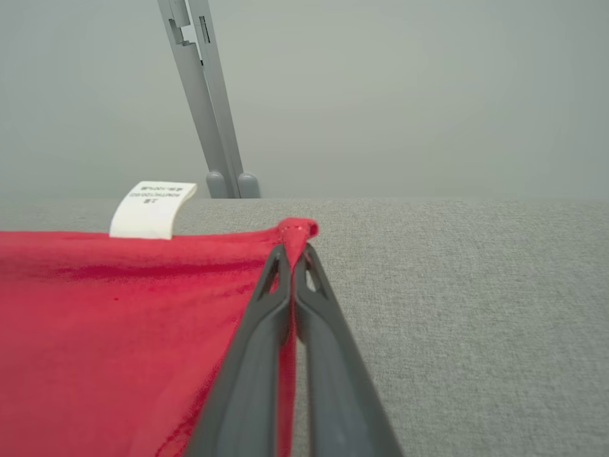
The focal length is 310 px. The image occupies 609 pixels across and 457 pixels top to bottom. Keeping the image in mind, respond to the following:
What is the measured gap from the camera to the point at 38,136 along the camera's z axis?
0.606 metres

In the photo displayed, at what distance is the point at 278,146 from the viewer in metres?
0.557

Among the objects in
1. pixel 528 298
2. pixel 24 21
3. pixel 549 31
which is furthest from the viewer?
pixel 24 21

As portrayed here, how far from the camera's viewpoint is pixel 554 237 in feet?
0.800

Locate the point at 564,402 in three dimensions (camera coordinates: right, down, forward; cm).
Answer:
(12.3, 8.2, 15.1)

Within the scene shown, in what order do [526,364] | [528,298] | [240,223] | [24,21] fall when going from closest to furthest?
[526,364] < [528,298] < [240,223] < [24,21]

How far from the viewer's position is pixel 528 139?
50.3cm

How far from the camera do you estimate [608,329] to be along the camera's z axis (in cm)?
18.1

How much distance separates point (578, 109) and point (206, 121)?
0.581 meters

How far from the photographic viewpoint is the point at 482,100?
18.62 inches

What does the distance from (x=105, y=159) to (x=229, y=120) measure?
30.6 cm

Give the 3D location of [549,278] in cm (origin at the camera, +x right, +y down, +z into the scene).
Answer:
(15.9, 3.3, 21.1)

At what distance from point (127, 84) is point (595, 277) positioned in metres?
0.654

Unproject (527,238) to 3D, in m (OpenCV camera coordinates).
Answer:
(0.167, 0.008, 0.243)

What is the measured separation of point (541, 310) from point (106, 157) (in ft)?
2.390

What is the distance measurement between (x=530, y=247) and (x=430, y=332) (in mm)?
117

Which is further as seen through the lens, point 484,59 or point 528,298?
point 484,59

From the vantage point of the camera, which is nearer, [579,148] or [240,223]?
[240,223]

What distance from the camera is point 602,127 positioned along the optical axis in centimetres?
48.0

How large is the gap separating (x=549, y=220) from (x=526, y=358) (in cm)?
14.4

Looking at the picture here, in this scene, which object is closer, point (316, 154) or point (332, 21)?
point (332, 21)

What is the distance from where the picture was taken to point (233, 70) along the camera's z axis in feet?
1.583

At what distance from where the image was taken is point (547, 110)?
47.2 cm
